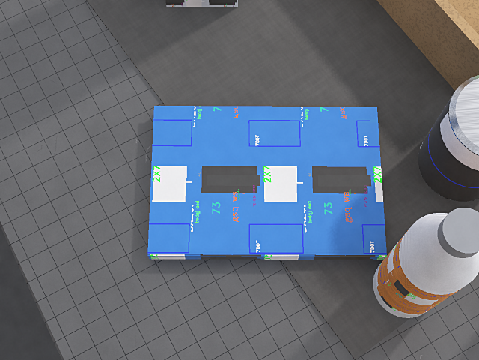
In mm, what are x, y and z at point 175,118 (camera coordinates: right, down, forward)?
(-58, -56, 673)

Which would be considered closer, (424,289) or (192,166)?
(424,289)

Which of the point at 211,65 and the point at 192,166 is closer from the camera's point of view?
the point at 192,166

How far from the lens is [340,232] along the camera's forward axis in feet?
2.097

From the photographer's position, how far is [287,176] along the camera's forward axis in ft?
2.151

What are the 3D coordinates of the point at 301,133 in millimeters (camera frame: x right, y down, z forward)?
(56, -42, 670)

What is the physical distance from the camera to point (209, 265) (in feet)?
2.113

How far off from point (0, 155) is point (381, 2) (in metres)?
0.391

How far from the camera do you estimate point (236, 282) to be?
2.098 ft

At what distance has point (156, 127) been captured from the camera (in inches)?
26.39

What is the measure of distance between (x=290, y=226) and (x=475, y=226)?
0.654ft

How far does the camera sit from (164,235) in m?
0.637

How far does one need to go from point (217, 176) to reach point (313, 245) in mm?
104

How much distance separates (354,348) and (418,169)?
17.3cm

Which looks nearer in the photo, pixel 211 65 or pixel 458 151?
pixel 458 151

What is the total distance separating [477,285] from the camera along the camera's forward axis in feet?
2.101

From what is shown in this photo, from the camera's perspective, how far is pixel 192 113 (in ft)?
2.215
